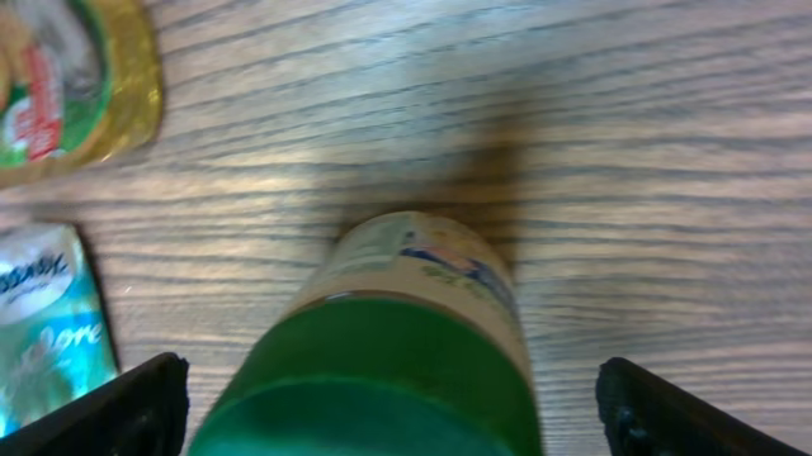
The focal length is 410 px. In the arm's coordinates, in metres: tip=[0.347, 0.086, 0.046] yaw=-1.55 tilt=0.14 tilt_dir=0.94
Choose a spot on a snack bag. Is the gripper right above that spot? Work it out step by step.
Snack bag: at (57, 361)
Spot straight below the gripper: (420, 275)
Gap right in the picture: about -0.133 m
Gap up in the picture: about -0.034 m
Picture right, in the arm's axes = (cos(yaw), sin(yaw)) = (cos(-1.55), sin(-1.55)) = (0.021, -1.000)
Picture up, in the arm's axes = (-sin(yaw), cos(yaw)) = (1.000, 0.021)
Move = gap right * picture right + gap up * picture up = -0.133 * (0.021, -1.000) + (-0.034) * (1.000, 0.021) = (-0.037, 0.132) m
New position = tip + move = (0.347, 0.086) + (-0.037, 0.132) = (0.310, 0.218) m
Distance to move = sqrt((-0.037)^2 + 0.132^2) = 0.137 m
Lined up (within 0.02 m)? 0.137 >= 0.02, so no
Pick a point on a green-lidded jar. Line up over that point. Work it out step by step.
Green-lidded jar: at (387, 373)
Spot straight below the gripper: (420, 275)
Gap right in the picture: about 0.000 m
Gap up in the picture: about 0.019 m, ignoring height (the point only appears below the landing spot because of the viewpoint)
Picture right, in the arm's axes = (cos(yaw), sin(yaw)) = (cos(-1.55), sin(-1.55)) = (0.021, -1.000)
Picture up, in the arm's axes = (-sin(yaw), cos(yaw)) = (1.000, 0.021)
Move = gap right * picture right + gap up * picture up = 0.000 * (0.021, -1.000) + 0.019 * (1.000, 0.021) = (0.019, 0.000) m
New position = tip + move = (0.347, 0.086) + (0.019, 0.000) = (0.366, 0.086) m
Distance to move = sqrt(0.019^2 + 0.000^2) = 0.019 m
Lined up to begin with (within 0.02 m)? 0.019 < 0.02, so yes
